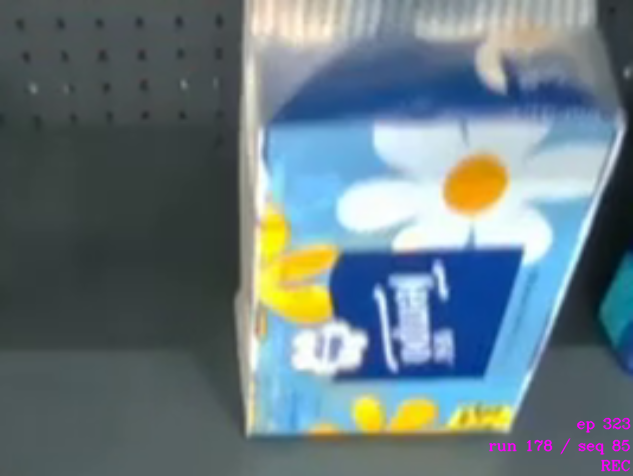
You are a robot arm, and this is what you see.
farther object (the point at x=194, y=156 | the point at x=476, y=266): The point at x=194, y=156.
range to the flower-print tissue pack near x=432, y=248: 0.404 metres.
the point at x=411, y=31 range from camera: 0.385 metres.
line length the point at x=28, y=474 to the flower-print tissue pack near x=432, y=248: 0.228 metres.
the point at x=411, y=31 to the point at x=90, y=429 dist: 0.254 metres.
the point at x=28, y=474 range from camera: 0.468 metres.
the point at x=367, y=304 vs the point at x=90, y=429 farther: The point at x=90, y=429.
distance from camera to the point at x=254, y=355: 0.441 metres.
